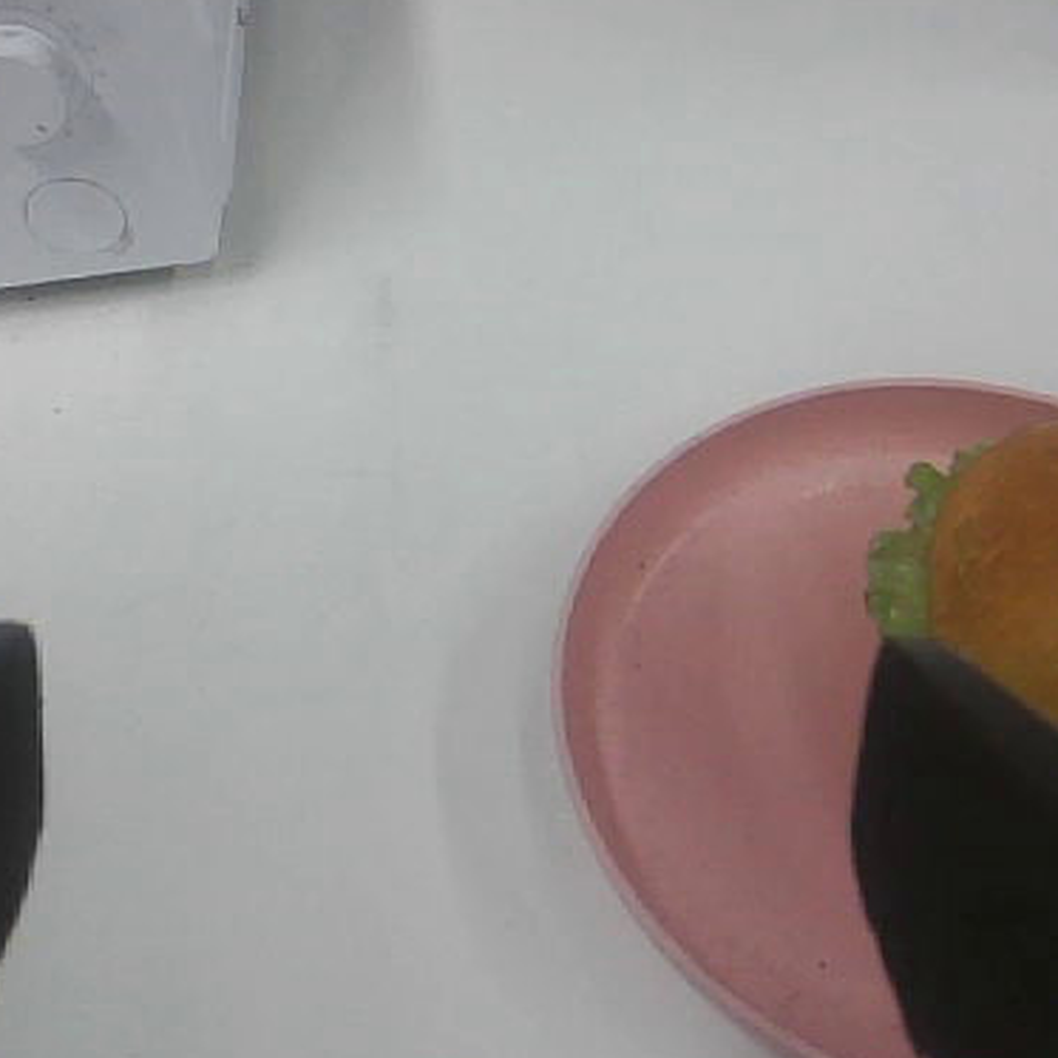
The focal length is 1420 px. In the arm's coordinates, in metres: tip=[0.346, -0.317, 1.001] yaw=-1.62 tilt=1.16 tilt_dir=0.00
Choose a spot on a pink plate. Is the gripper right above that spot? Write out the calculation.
Pink plate: at (716, 673)
Where the gripper would land: below the image
Gap right in the image ≈ 0.050 m
Gap up in the image ≈ 0.152 m
Image right, in the arm's axes = (cos(yaw), sin(yaw)) = (cos(-1.62), sin(-1.62)) = (-0.049, -0.999)
Image up, in the arm's axes = (-sin(yaw), cos(yaw)) = (0.999, -0.049)
Move = gap right * image right + gap up * image up = 0.050 * (-0.049, -0.999) + 0.152 * (0.999, -0.049) = (0.149, -0.057) m
New position = tip + move = (0.346, -0.317) + (0.149, -0.057) = (0.495, -0.374) m
Length of the move = sqrt(0.149^2 + (-0.057)^2) = 0.160 m
Lined up (within 0.02 m)? 0.160 >= 0.02, so no
